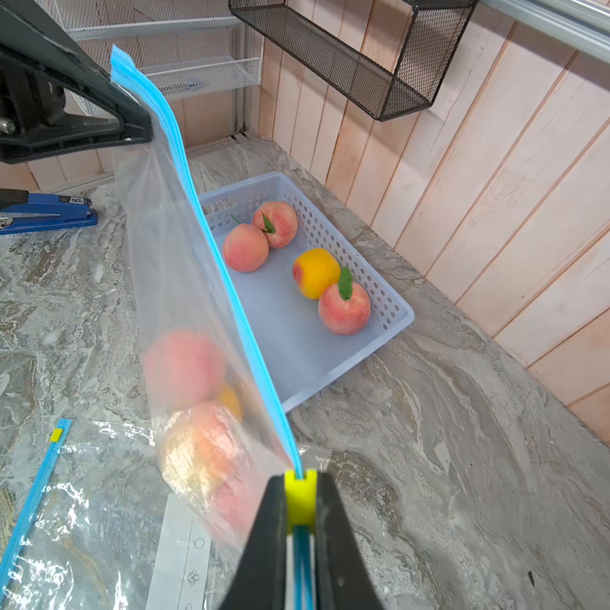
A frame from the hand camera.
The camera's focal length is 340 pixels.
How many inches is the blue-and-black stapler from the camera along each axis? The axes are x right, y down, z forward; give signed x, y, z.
-17.3, -5.1, 21.1
